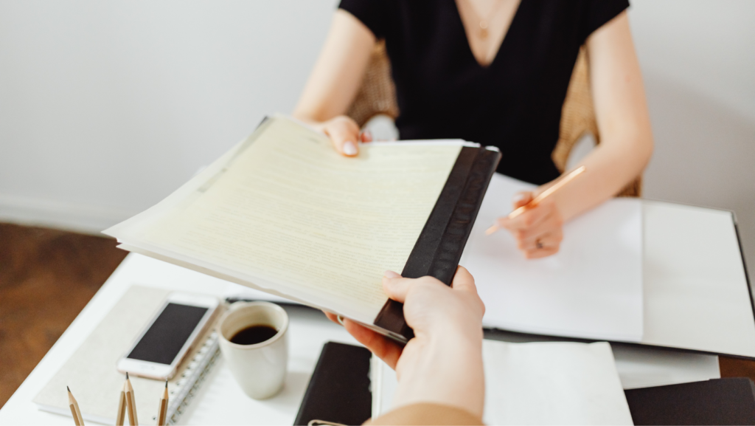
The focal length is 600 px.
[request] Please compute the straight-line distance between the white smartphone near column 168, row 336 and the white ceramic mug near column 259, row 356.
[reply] That's roughly 0.133 m.
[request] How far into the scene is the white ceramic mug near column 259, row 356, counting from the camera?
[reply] I'd estimate 0.556 m.
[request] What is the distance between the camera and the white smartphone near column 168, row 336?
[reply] Maybe 0.631 m.
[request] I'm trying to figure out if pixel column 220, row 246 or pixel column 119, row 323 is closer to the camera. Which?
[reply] Closer: pixel column 220, row 246
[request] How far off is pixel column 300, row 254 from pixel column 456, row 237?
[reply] I get 0.133 m.
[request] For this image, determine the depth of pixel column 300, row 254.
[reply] Looks like 0.499 m.
